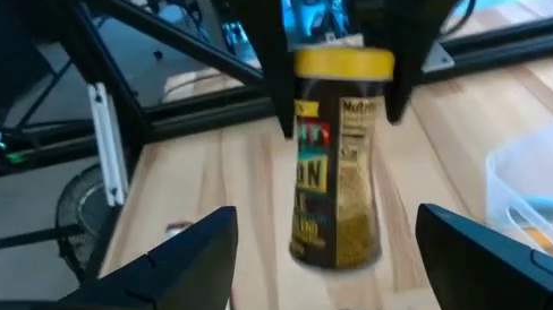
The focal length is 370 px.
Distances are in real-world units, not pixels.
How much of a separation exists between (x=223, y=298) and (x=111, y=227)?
38.6cm

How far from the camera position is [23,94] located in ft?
9.552

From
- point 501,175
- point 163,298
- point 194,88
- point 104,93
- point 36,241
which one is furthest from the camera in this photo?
point 36,241

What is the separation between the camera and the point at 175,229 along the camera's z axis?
1.163 feet

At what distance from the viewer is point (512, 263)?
0.065 metres

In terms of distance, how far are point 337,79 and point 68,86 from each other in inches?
128.28

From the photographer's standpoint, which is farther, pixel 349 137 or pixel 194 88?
pixel 194 88

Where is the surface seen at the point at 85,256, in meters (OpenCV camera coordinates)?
(-0.583, 0.311, 1.157)

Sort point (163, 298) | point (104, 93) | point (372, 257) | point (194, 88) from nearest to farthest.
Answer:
1. point (163, 298)
2. point (372, 257)
3. point (104, 93)
4. point (194, 88)

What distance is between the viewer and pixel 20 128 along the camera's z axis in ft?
2.029

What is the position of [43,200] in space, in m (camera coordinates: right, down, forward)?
(-1.171, 0.233, 1.922)

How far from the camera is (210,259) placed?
0.270 ft

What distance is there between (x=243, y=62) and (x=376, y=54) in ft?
1.141

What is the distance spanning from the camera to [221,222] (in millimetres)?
93

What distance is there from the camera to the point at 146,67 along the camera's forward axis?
2.740 meters

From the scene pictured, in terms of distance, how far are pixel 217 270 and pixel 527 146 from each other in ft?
1.318

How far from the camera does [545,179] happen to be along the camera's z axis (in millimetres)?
338

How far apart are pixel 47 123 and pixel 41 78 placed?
2.912 m

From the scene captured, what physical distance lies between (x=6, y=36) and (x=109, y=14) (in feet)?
9.983

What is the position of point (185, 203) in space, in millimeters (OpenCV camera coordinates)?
(-105, 56, 437)

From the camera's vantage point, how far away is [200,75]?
2.116 feet

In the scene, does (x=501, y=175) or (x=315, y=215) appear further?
(x=501, y=175)

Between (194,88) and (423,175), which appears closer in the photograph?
(423,175)
